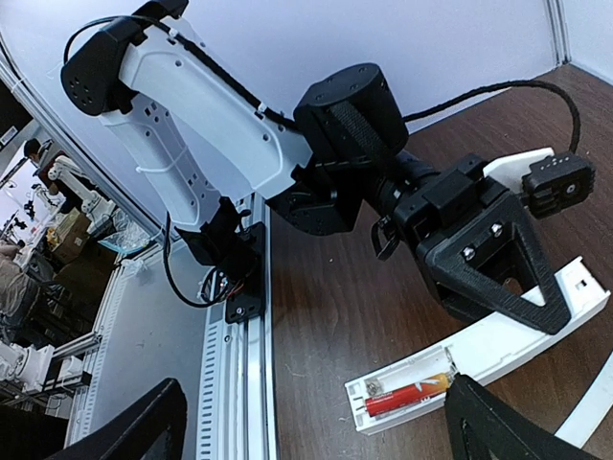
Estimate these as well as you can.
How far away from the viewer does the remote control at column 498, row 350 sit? About 133 millimeters.
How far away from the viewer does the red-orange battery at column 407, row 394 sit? About 140 millimeters.
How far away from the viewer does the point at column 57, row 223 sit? About 2230 millimeters.
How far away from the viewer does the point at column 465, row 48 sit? About 514 millimeters.
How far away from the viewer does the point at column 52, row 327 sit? About 2114 millimeters.
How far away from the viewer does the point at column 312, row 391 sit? About 341 millimeters.
